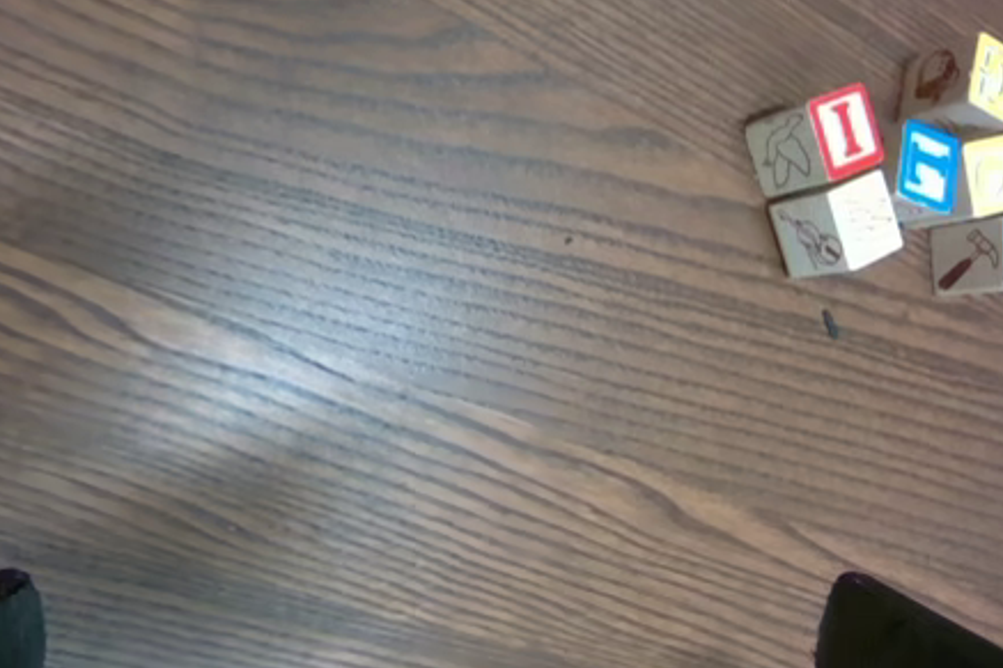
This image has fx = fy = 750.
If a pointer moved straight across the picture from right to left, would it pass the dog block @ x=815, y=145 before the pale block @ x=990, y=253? No.
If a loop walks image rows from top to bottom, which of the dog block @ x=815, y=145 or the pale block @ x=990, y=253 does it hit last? The pale block.
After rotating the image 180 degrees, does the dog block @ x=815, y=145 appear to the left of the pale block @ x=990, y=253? No.
